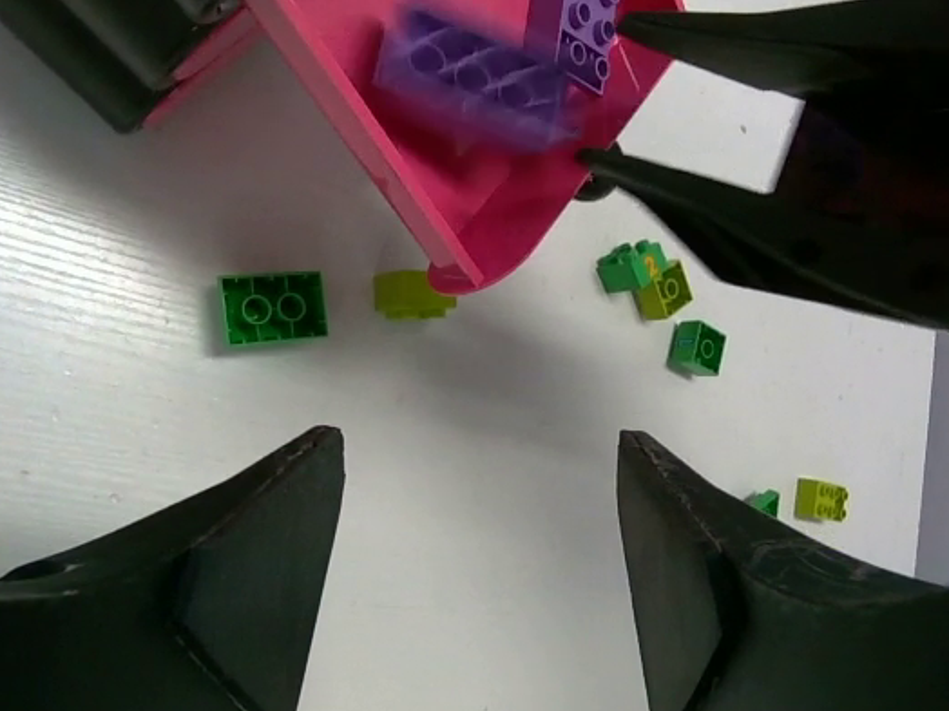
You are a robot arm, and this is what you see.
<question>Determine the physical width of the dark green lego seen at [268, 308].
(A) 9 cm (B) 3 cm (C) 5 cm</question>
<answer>B</answer>
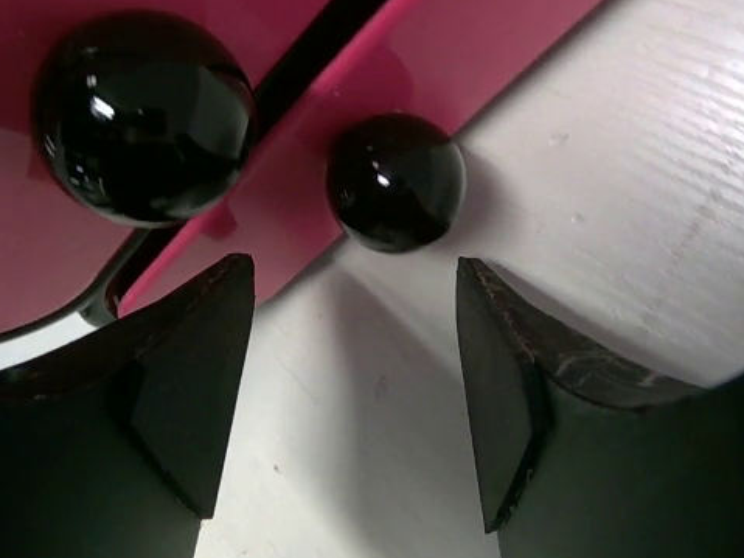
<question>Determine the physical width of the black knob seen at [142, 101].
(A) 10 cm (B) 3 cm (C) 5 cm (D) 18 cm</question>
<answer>B</answer>
